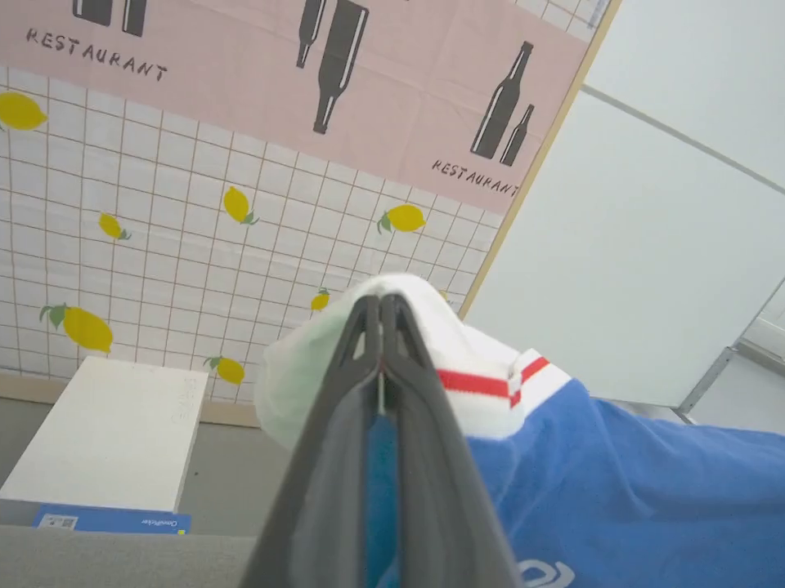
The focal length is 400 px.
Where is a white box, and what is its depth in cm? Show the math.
Position in the image: (103, 458)
Endpoints: (33, 438), (188, 460)
Span in the image = √((188 − 33)² + (460 − 438)²) = 157 px
Real span ≈ 22.9 cm
Depth = focal length × real span / span in the image = 400 × 22.9 / 157 = 58.3 cm
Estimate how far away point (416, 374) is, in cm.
7.7
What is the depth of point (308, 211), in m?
0.676
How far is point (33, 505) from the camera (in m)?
0.507
